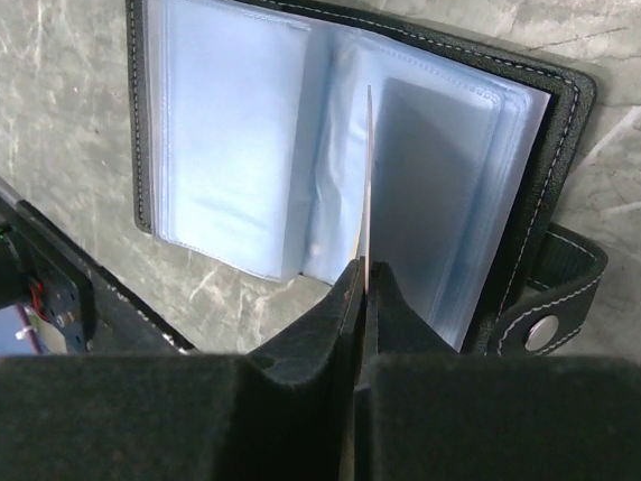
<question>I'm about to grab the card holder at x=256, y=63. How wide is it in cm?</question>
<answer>9.8</answer>
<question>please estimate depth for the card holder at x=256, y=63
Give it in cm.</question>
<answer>15.3</answer>
